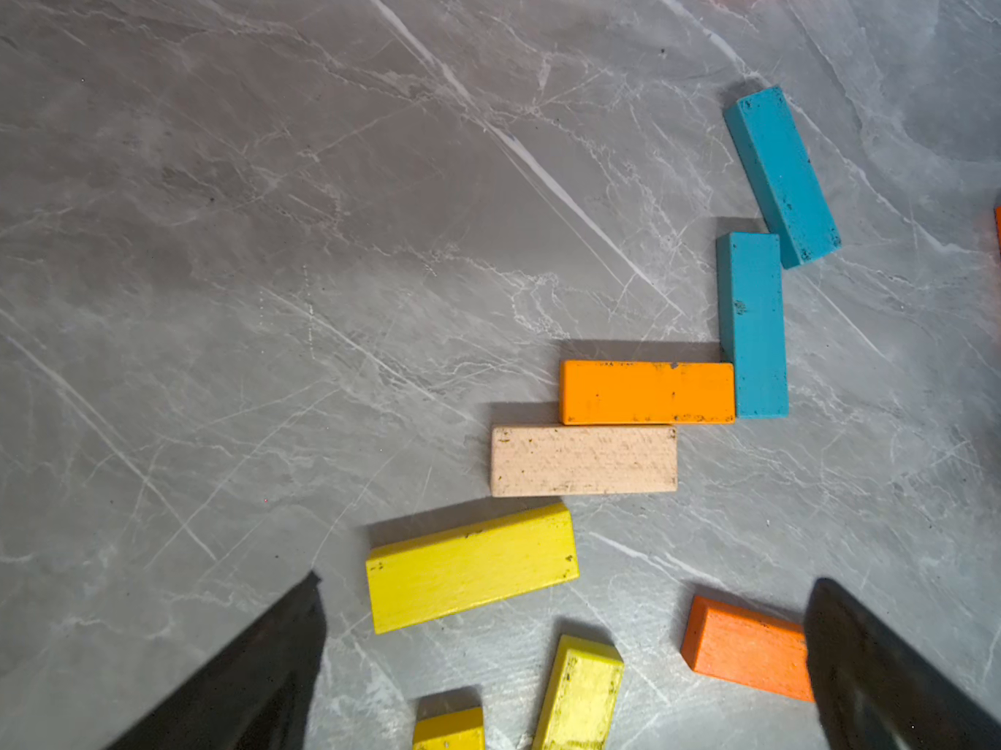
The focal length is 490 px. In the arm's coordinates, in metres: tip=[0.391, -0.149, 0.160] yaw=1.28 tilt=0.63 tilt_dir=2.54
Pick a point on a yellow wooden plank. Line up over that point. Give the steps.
Yellow wooden plank: at (450, 740)
Spot straight below the gripper: (508, 489)
Offset right in the picture ≈ -0.023 m
Offset up in the picture ≈ -0.095 m
Picture right, in the arm's axes = (cos(yaw), sin(yaw)) = (cos(1.28), sin(1.28)) = (0.287, 0.958)
Picture up, in the arm's axes = (-sin(yaw), cos(yaw)) = (-0.958, 0.287)
Move = offset right × picture right + offset up × picture up = -0.023 × (0.287, 0.958) + (-0.095) × (-0.958, 0.287) = (0.084, -0.049) m
Goal = tip + move = (0.391, -0.149) + (0.084, -0.049) = (0.475, -0.198) m
Distance to move = √(0.084² + (-0.049)²) = 0.097 m
Lined up already (within 0.02 m)? 0.097 ≥ 0.02, so no
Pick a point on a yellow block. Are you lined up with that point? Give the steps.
Yellow block: at (435, 576)
Spot straight below the gripper: (508, 489)
Offset right in the picture ≈ -0.030 m
Offset up in the picture ≈ -0.032 m
Picture right, in the arm's axes = (cos(yaw), sin(yaw)) = (cos(1.28), sin(1.28)) = (0.287, 0.958)
Picture up, in the arm's axes = (-sin(yaw), cos(yaw)) = (-0.958, 0.287)
Move = offset right × picture right + offset up × picture up = -0.030 × (0.287, 0.958) + (-0.032) × (-0.958, 0.287) = (0.022, -0.038) m
Goal = tip + move = (0.391, -0.149) + (0.022, -0.038) = (0.413, -0.187) m
Distance to move = √(0.022² + (-0.038)²) = 0.044 m
Lined up (within 0.02 m)? 0.044 ≥ 0.02, so no
